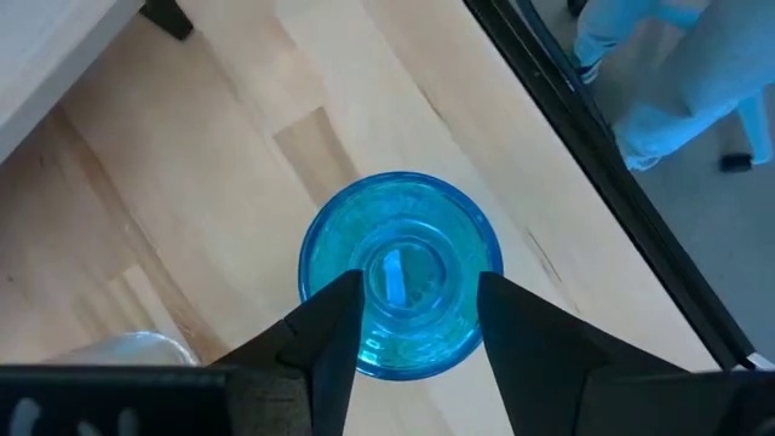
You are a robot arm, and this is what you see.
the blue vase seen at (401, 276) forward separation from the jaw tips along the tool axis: 16 millimeters
